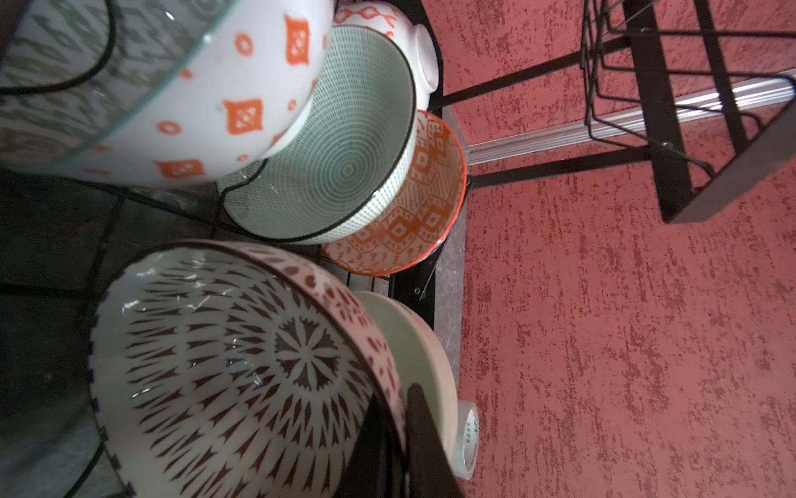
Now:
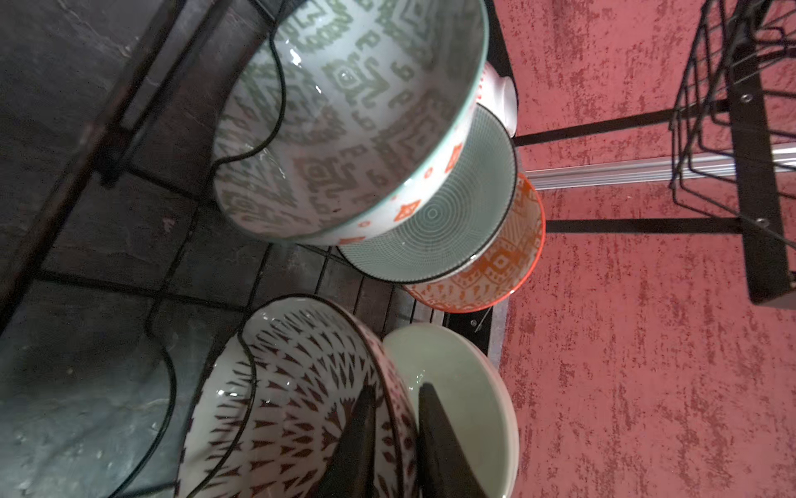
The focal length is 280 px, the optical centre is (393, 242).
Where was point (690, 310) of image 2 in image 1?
[623, 256]
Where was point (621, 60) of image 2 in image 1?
[540, 22]
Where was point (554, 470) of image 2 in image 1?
[521, 427]
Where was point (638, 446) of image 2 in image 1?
[591, 388]
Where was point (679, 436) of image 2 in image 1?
[623, 372]
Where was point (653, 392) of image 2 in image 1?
[599, 337]
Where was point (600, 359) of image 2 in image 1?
[552, 314]
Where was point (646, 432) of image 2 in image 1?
[596, 374]
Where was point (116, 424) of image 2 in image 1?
out of view
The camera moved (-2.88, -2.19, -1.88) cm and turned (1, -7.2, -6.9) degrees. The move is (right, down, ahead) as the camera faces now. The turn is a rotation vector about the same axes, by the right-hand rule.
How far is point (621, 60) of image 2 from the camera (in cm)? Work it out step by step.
Same point in image 1: (540, 22)
Lens distortion: small, but non-square pixels can throw off triangulation
Estimated depth: about 42.7 cm
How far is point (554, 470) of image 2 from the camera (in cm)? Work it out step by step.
Same point in image 1: (521, 427)
Lens distortion: small, but non-square pixels can throw off triangulation
Estimated depth: about 48.9 cm
